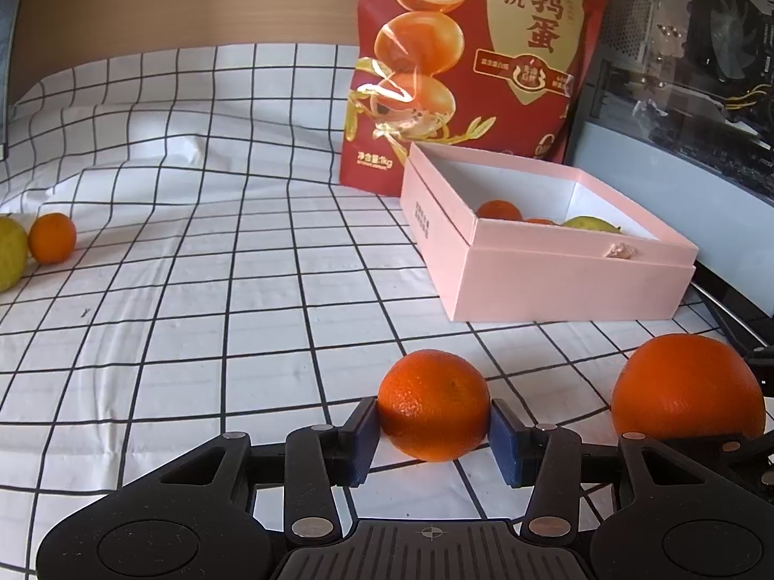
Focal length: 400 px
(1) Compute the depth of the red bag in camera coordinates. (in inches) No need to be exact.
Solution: 13 in
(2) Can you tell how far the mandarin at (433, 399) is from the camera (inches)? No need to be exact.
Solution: 6 in
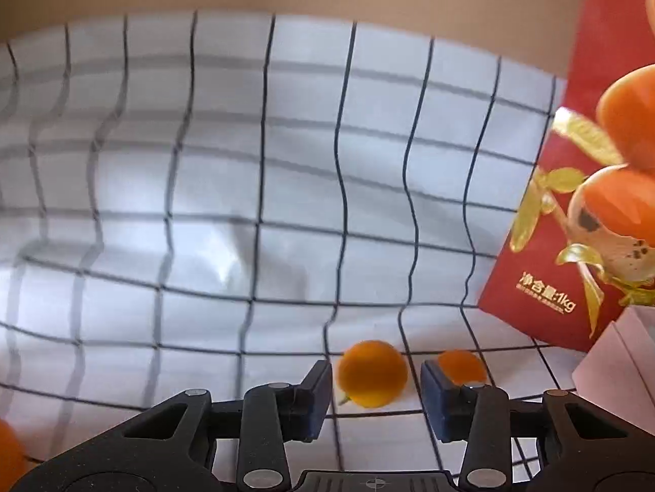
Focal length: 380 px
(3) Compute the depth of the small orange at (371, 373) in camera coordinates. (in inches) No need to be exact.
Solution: 7 in
